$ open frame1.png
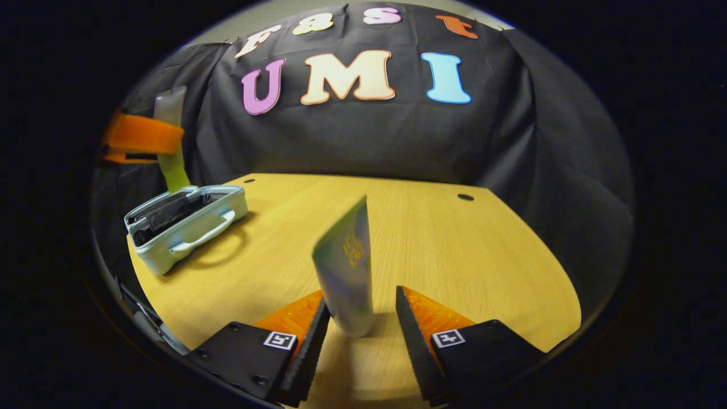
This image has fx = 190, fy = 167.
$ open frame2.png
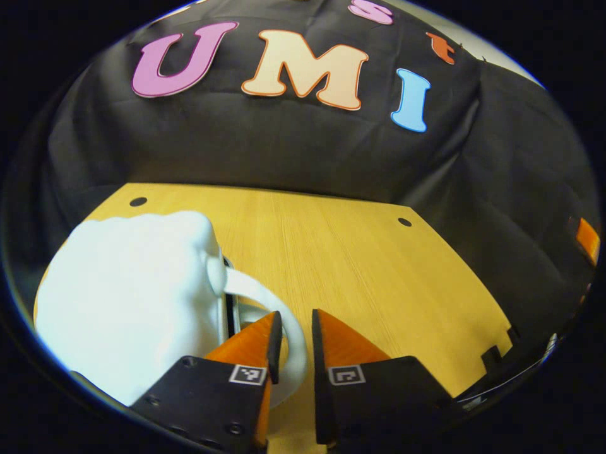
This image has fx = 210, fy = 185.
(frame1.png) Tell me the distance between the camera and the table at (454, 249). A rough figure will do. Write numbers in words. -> eleven inches
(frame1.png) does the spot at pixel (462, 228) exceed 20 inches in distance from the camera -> no
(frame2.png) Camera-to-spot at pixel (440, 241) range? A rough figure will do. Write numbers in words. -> twenty-three inches
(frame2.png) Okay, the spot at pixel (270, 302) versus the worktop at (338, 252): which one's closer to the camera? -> the spot at pixel (270, 302)
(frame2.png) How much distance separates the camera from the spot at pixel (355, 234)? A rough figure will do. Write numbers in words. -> twenty inches
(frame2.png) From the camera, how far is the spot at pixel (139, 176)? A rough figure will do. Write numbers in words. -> nineteen inches
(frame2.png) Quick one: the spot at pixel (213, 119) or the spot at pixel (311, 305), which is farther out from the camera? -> the spot at pixel (213, 119)
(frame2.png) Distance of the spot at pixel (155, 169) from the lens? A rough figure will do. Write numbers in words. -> nineteen inches
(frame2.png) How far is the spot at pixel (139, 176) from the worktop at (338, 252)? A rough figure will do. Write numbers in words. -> twenty-six inches
